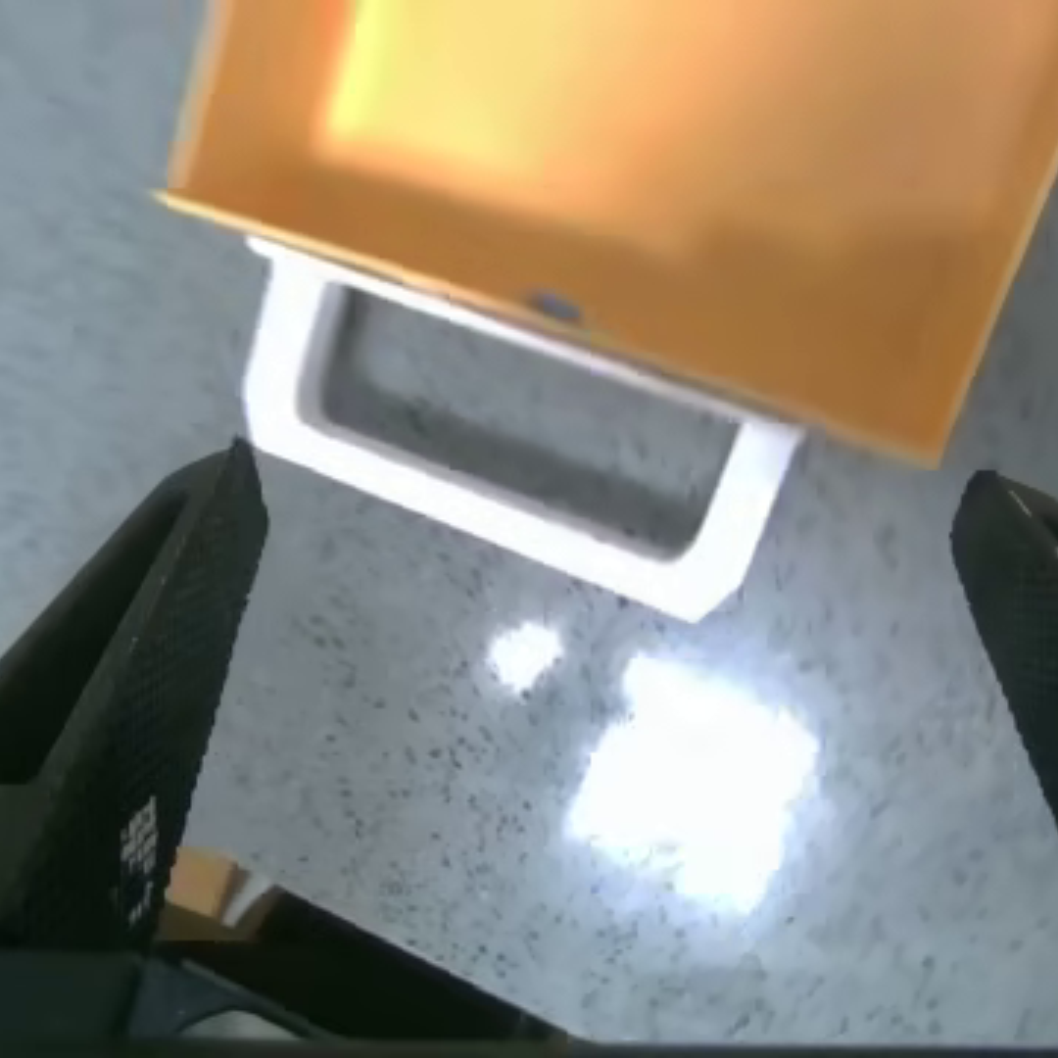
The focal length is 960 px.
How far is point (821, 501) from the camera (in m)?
0.27
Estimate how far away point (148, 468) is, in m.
0.32
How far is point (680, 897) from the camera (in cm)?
29.3
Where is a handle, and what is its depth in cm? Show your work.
Position in the image: (683, 583)
Endpoints: (254, 346), (762, 530)
Size in the image = √((762 - 254)² + (530 - 346)²) = 540 px
Physical size ≈ 14.6 cm
Distance from the camera = focal length × physical size / size in the image = 960 × 14.6 / 540 = 26.0 cm
